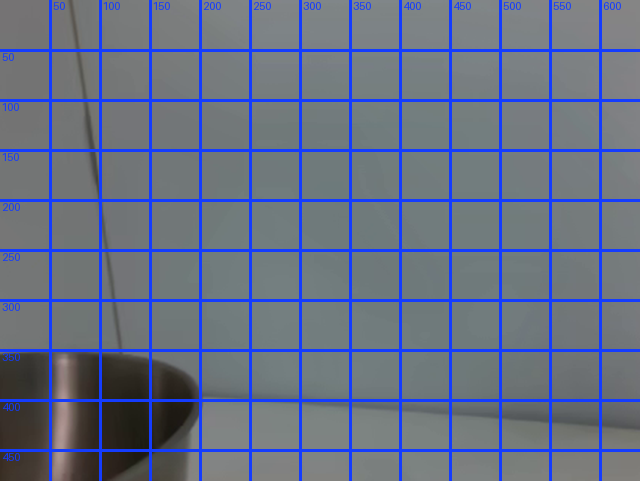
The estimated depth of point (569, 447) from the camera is 478mm.
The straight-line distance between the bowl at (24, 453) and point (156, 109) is 289mm.
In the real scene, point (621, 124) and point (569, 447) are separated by 173mm, point to point.
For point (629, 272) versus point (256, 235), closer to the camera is point (629, 272).
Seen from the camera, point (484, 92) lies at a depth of 492mm.
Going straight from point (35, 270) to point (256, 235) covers 203mm.
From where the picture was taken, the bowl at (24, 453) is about 373mm away.
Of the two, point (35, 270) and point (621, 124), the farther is point (35, 270).
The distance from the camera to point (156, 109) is 605mm.
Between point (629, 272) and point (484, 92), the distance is 124mm.
